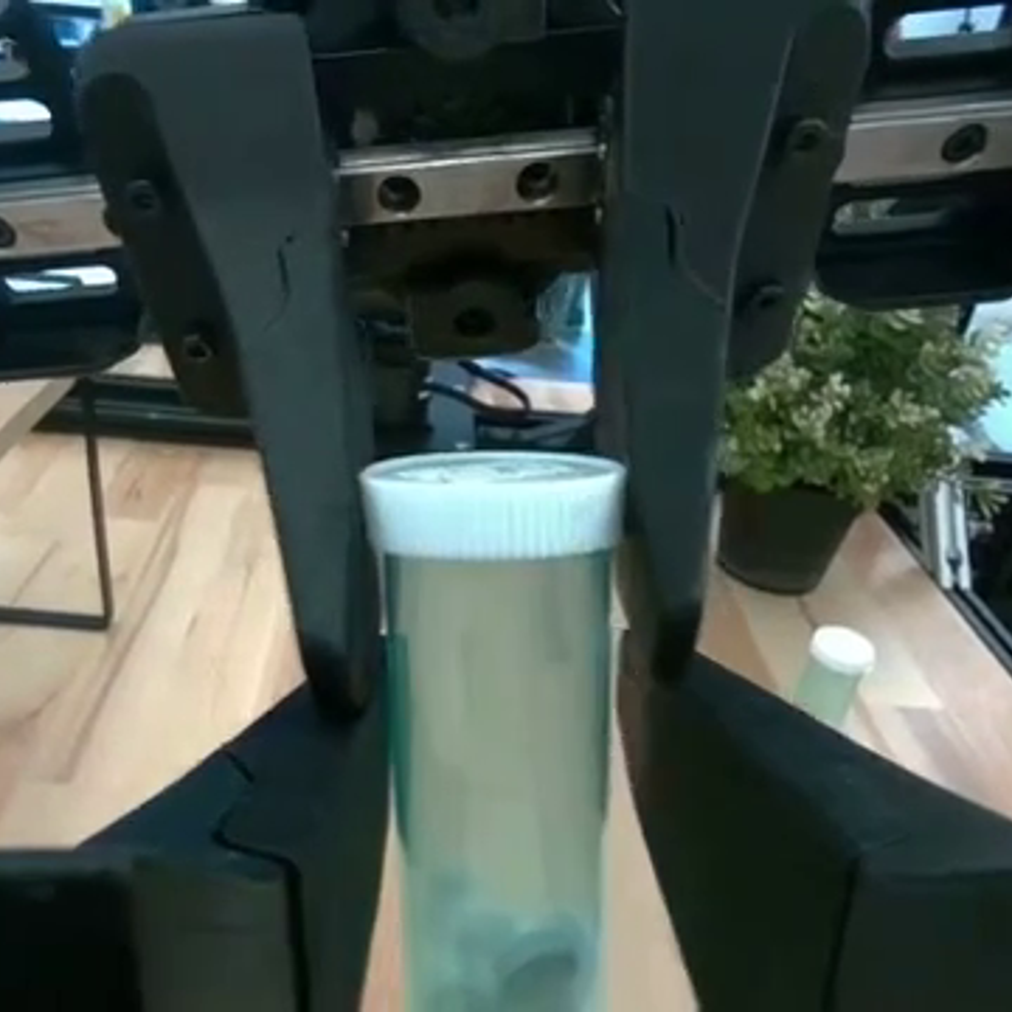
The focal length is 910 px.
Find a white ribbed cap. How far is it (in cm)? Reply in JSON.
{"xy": [476, 504], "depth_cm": 8.5}
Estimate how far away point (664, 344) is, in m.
0.096
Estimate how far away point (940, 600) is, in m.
0.569
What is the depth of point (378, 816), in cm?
9.2
